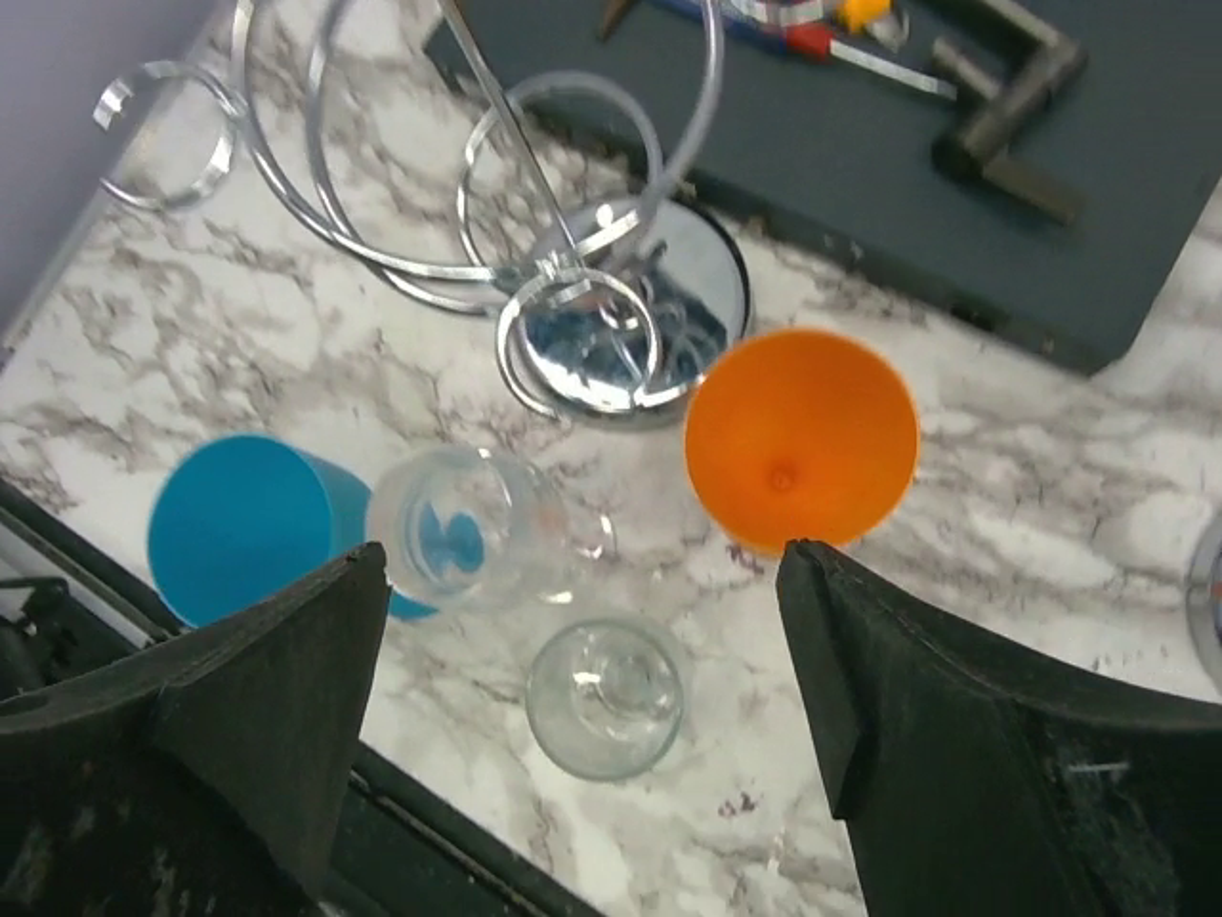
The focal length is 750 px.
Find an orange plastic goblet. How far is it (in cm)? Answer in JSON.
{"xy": [802, 436], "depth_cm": 34.7}
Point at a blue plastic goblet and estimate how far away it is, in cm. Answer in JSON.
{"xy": [243, 545], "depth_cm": 34.0}
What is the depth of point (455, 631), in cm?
44.9
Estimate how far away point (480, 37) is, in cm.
46.1
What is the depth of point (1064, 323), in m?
0.376
